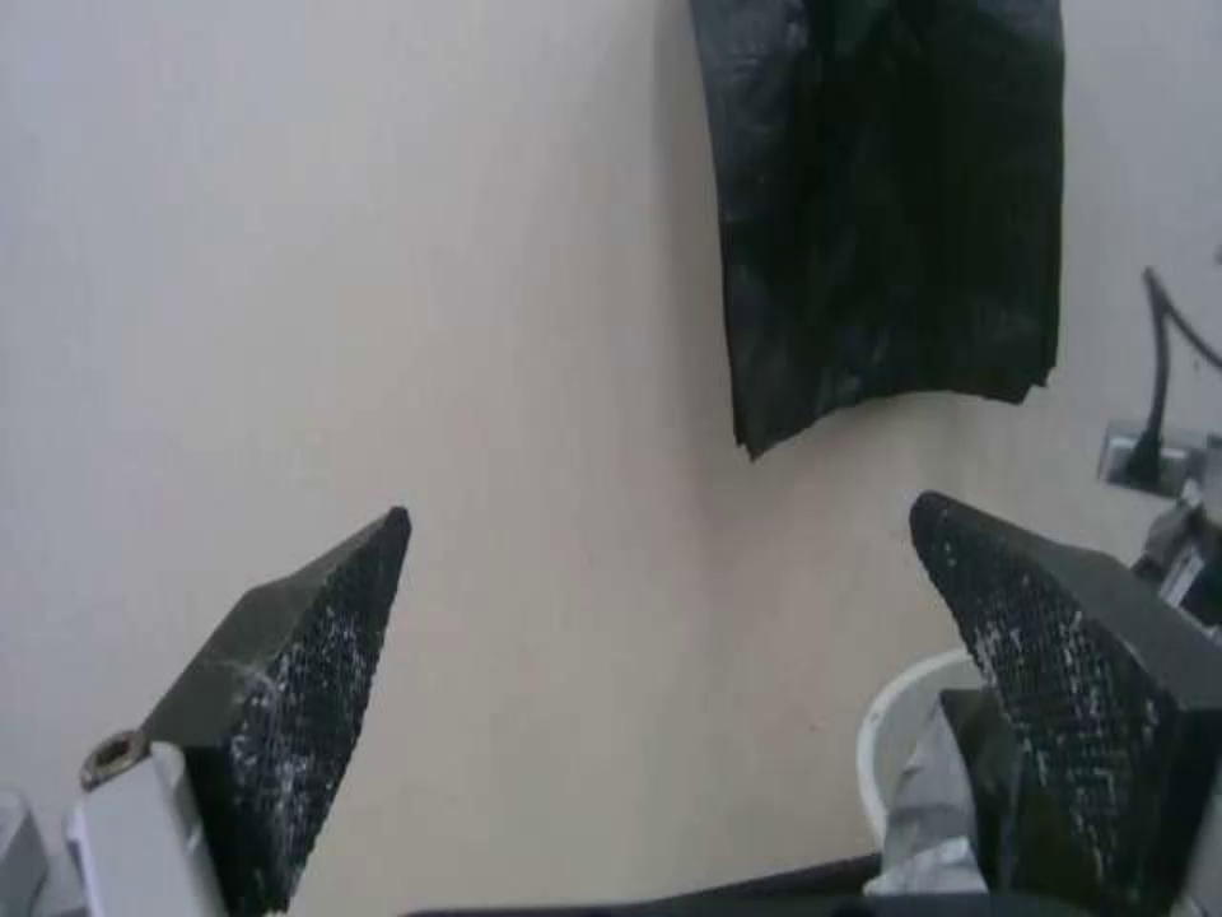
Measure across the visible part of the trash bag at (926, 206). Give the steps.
Real span ≈ 24.4 cm
Opposite edges: (720, 228), (1061, 192)
Span in pixels = √((1061 − 720)² + (228 − 192)²) = 343 px
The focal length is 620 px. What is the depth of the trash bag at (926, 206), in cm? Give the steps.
Depth = focal length × real span ÷ span in pixels = 620 × 24.4 ÷ 343 = 44.1 cm
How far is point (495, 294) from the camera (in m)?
0.47
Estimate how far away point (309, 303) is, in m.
0.45
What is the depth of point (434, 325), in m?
0.47
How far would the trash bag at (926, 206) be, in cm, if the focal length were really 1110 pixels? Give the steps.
Depth = focal length × real span ÷ span in pixels = 1110 × 24.4 ÷ 343 = 79.0 cm
